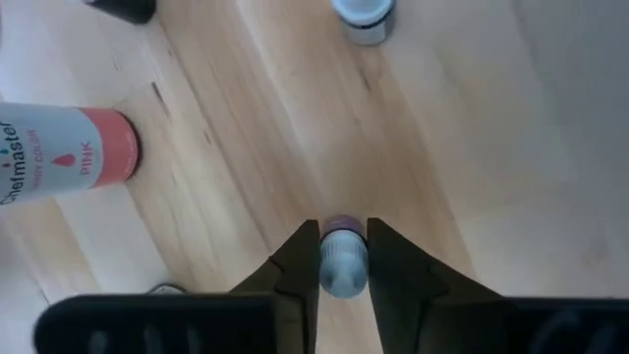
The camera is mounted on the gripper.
Prompt: Report the distance the pink-labelled bottle located at <69, 158> lies ahead of the fingertips along the gripper's heading. In cm, please.
Response: The fingertips would draw level with the pink-labelled bottle located at <69, 158> after a forward move of 1.0 cm.

Prompt: Should the arm shift up or down, in the image from its camera, to be aimed at the pink-labelled bottle located at <69, 158>?
Response: Seen from the hand camera, aiming at the pink-labelled bottle located at <69, 158> calls for a shift up.

Prompt: What lateral offset separates the small purple bottle located at <343, 265> from the gripper's fingertips, in cm?
Response: Laterally, the small purple bottle located at <343, 265> lies away from the gripper tips by 0.3 cm to the left.

Prompt: Would the gripper have to move left or right to meet the pink-labelled bottle located at <69, 158>?
Response: In this image, the pink-labelled bottle located at <69, 158> sits on the gripper's left.

